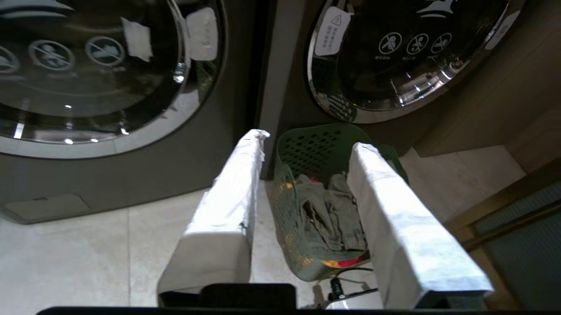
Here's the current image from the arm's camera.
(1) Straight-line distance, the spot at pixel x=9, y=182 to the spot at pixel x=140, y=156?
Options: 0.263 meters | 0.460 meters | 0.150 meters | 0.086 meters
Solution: 0.263 meters
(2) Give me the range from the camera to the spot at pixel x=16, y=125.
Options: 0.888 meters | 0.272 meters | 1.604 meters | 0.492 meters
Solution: 0.492 meters
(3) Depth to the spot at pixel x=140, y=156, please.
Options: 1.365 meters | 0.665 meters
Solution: 0.665 meters
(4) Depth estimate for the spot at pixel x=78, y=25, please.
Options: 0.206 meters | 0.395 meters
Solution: 0.395 meters
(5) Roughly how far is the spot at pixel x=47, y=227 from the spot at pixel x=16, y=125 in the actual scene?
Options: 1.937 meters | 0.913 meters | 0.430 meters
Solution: 0.430 meters
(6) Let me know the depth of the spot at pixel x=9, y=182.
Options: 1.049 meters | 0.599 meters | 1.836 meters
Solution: 0.599 meters
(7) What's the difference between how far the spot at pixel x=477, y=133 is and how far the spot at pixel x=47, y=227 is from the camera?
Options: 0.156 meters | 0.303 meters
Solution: 0.303 meters
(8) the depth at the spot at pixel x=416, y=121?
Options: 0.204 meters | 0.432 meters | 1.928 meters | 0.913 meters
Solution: 0.913 meters
